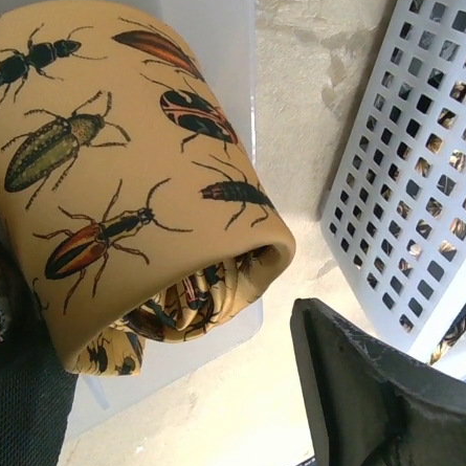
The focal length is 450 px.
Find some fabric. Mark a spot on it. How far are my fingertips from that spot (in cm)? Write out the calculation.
Where the fingertips would meet: at (197, 308), depth ≈ 14.8 cm
Fabric: at (151, 237), depth ≈ 8.9 cm
Ahead = object depth - fingertip depth = 8.9 - 14.8 = -5.9 cm
Right of the fingertips ≈ -0.6 cm
Down from the fingertips ≈ -2.4 cm
Distance = sqrt(ahead^2 + right^2 + down^2) = sqrt((-5.9)^2 + (-0.6)^2 + (-2.4)^2) = 6.4 cm
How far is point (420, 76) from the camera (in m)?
0.181
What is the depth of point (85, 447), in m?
0.293
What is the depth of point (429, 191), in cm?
17.7
